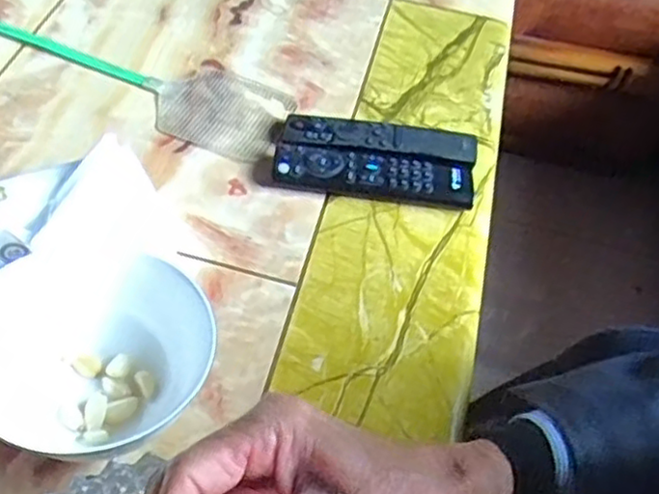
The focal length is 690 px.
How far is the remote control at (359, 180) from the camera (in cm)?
56.1
